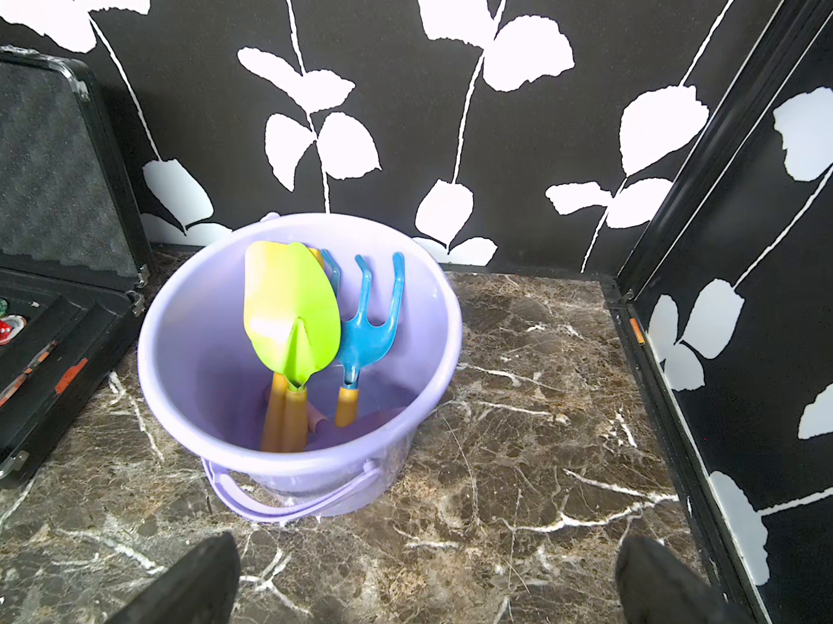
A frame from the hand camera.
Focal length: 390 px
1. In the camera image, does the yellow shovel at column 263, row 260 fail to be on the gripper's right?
Yes
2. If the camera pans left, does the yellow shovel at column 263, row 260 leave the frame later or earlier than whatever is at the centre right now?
Later
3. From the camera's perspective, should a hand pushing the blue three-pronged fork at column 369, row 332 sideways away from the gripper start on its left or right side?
Right
